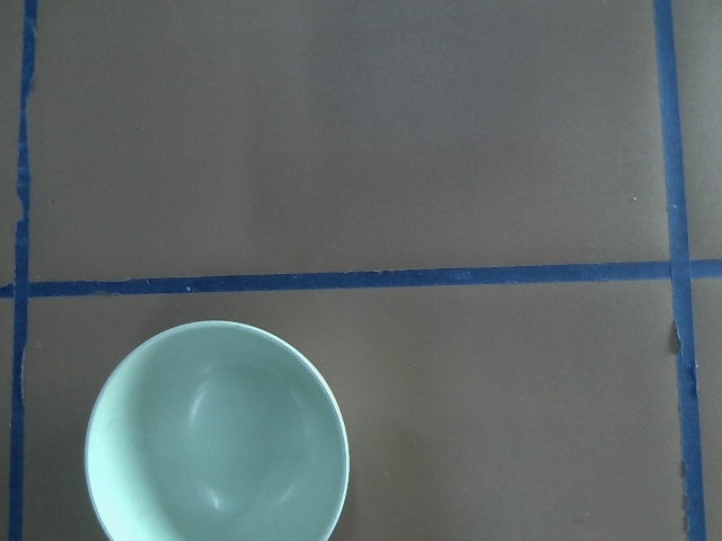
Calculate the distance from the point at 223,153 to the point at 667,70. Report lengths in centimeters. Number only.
26.9
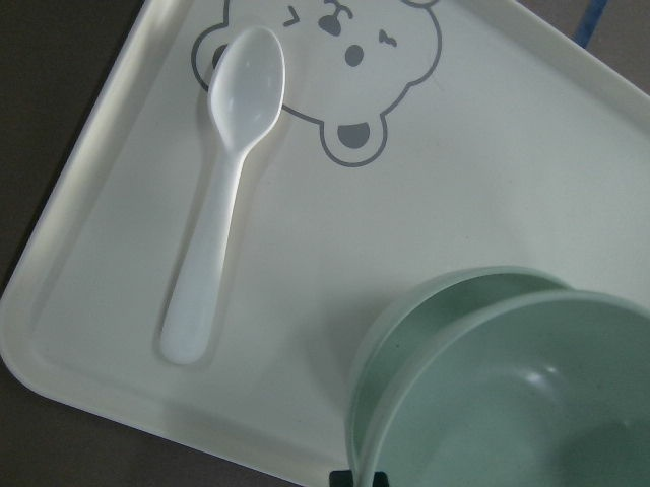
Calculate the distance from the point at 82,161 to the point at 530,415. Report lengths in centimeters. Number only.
22.6
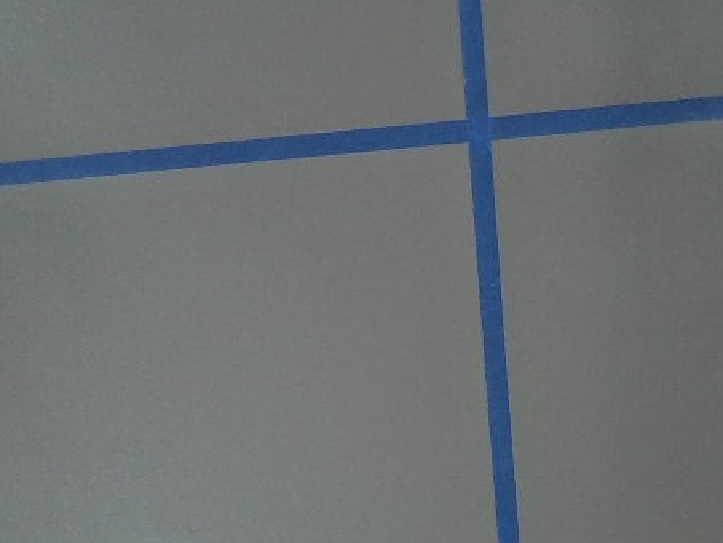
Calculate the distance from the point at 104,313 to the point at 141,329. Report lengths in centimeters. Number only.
1.8
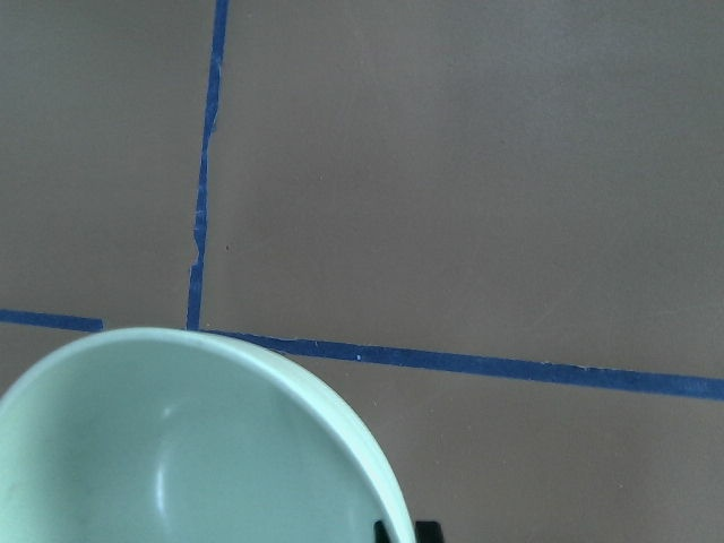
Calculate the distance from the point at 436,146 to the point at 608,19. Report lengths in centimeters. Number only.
10.8
